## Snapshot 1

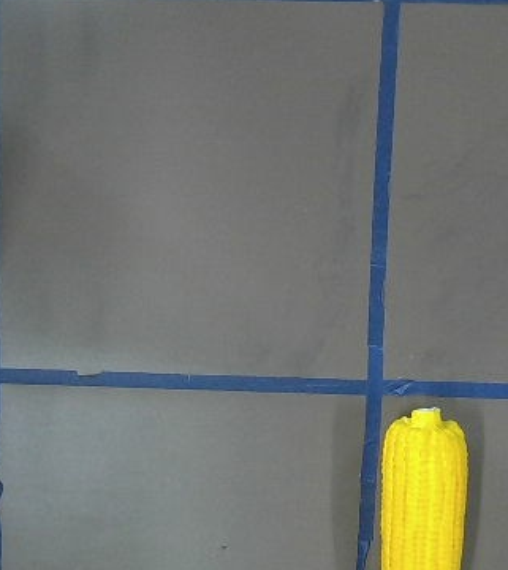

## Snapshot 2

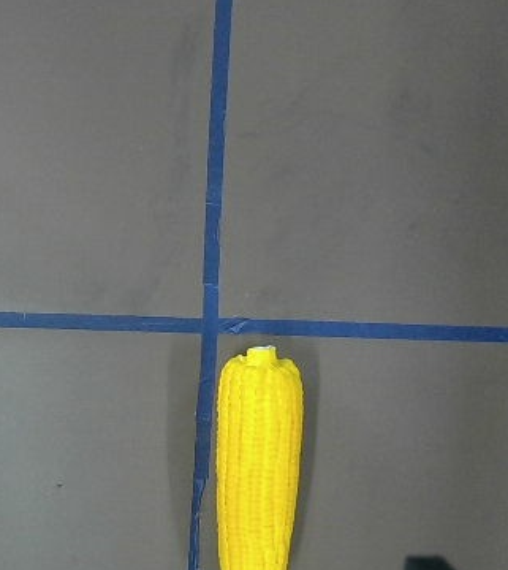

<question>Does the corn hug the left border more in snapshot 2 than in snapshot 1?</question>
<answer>Yes</answer>
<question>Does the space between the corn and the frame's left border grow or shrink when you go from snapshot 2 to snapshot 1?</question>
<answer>Grow</answer>
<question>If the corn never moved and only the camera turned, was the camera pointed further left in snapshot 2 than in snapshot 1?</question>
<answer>No</answer>
